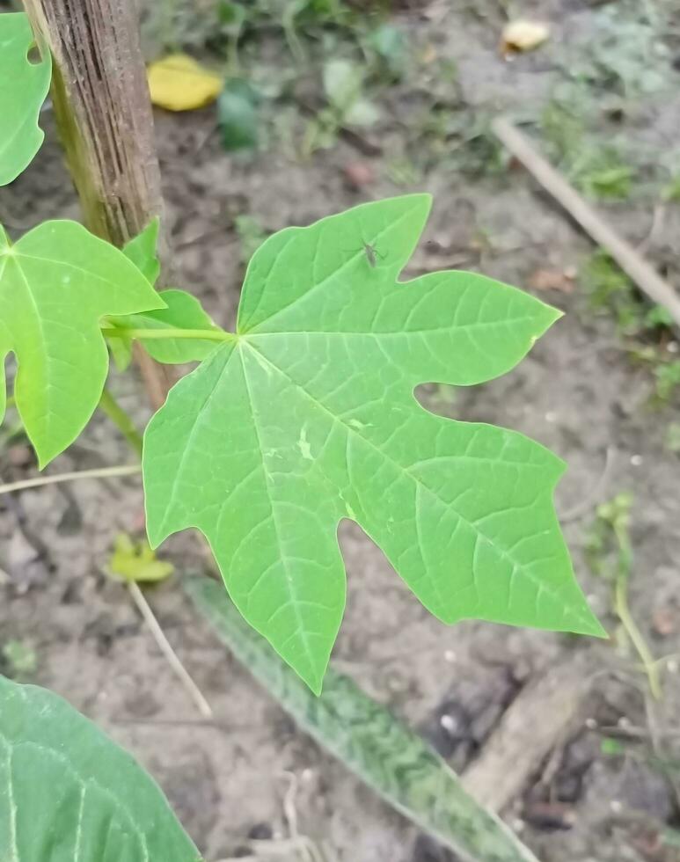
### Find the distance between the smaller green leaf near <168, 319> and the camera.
~286 mm

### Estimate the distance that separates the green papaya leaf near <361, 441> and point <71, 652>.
~165 mm

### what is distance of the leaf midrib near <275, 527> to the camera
~272 mm

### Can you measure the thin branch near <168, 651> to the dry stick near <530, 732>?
~118 mm

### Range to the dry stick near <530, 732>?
~397 mm

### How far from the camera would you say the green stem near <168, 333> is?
~275 mm

